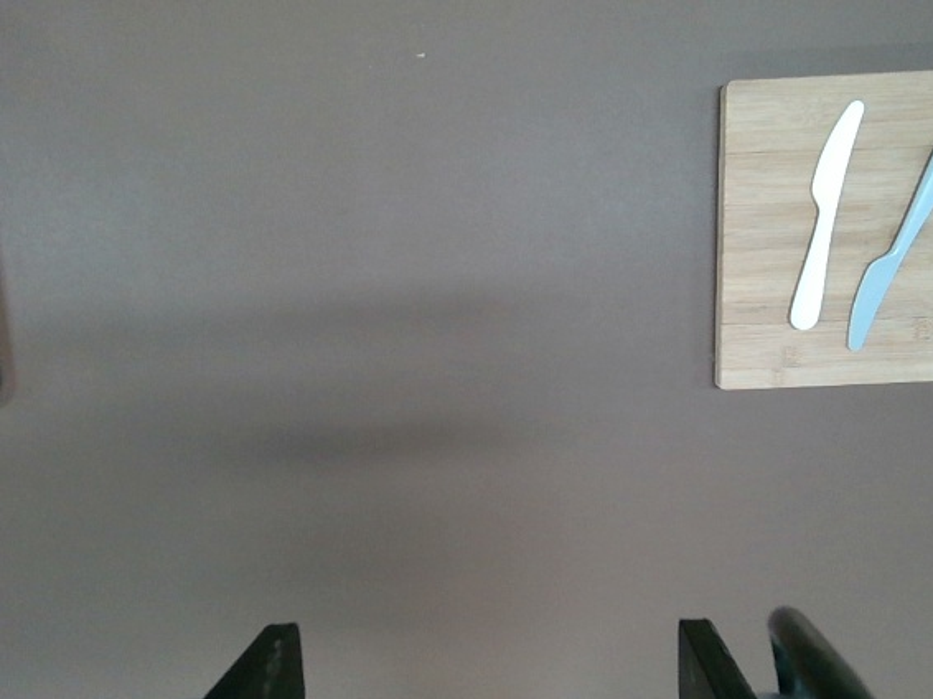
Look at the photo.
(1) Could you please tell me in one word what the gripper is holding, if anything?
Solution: Nothing
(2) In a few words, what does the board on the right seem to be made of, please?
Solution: Wood, possibly bamboo
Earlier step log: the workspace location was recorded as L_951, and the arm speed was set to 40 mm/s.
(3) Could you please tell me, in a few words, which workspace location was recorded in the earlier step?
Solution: Location L_951
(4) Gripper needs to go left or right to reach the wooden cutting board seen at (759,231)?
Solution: right
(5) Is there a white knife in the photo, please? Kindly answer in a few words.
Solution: Yes, there is.
